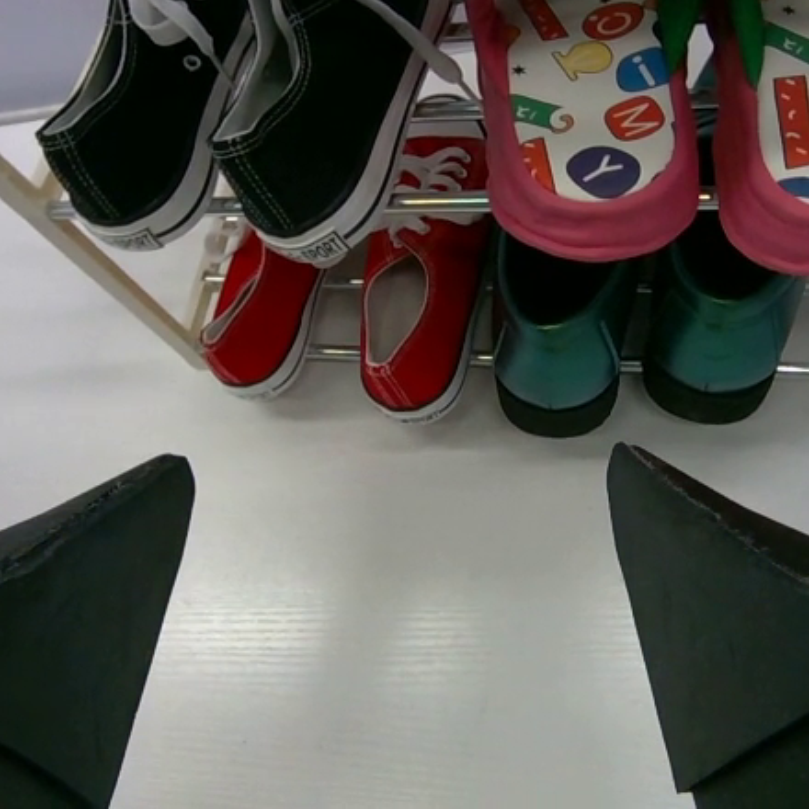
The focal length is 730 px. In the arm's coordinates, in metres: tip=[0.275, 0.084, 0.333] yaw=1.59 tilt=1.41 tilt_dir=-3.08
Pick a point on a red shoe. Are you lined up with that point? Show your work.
Red shoe: at (254, 339)
Going straight down, the gripper lands at: (537, 673)
Offset right in the picture ≈ -0.148 m
Offset up in the picture ≈ 0.185 m
Picture right, in the arm's axes = (cos(yaw), sin(yaw)) = (cos(1.59), sin(1.59)) = (-0.019, 1.000)
Picture up, in the arm's axes = (-sin(yaw), cos(yaw)) = (-1.000, -0.019)
Move = offset right · picture right + offset up · picture up = -0.148 · (-0.019, 1.000) + 0.185 · (-1.000, -0.019) = (-0.182, -0.152) m
New position = tip + move = (0.275, 0.084) + (-0.182, -0.152) = (0.093, -0.068) m
Length of the move = √((-0.182)² + (-0.152)²) = 0.237 m
Lined up (within 0.02 m)? 0.237 ≥ 0.02, so no
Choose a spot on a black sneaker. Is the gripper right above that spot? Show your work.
Black sneaker: at (127, 146)
Going straight down, the gripper lands at: (537, 673)
Offset right in the picture ≈ -0.136 m
Offset up in the picture ≈ 0.185 m
Picture right, in the arm's axes = (cos(yaw), sin(yaw)) = (cos(1.59), sin(1.59)) = (-0.019, 1.000)
Picture up, in the arm's axes = (-sin(yaw), cos(yaw)) = (-1.000, -0.019)
Move = offset right · picture right + offset up · picture up = -0.136 · (-0.019, 1.000) + 0.185 · (-1.000, -0.019) = (-0.182, -0.140) m
New position = tip + move = (0.275, 0.084) + (-0.182, -0.140) = (0.093, -0.056) m
Length of the move = √((-0.182)² + (-0.140)²) = 0.230 m
Lined up (within 0.02 m)? 0.230 ≥ 0.02, so no
